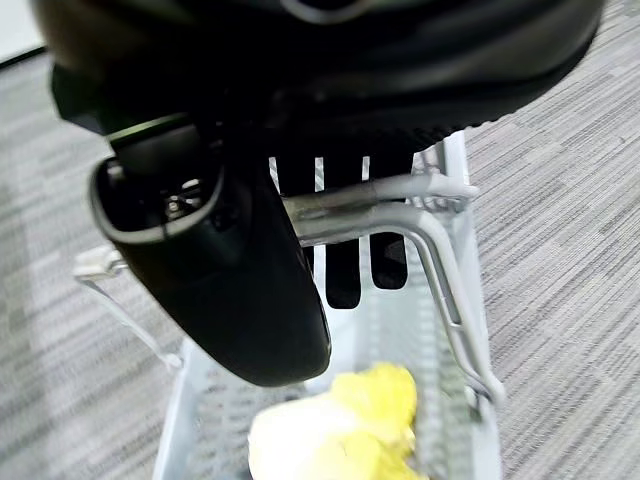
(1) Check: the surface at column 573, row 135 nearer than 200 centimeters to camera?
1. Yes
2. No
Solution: 1
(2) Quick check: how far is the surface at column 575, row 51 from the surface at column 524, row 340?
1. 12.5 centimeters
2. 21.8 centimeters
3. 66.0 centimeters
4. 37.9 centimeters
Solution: 3
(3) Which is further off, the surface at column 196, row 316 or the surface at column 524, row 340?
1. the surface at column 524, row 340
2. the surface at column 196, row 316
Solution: 1
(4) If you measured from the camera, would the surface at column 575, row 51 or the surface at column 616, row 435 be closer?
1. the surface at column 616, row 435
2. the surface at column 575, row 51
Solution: 2
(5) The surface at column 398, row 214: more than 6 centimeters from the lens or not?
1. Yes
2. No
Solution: 1
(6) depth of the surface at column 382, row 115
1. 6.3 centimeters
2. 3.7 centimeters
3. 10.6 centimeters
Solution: 1
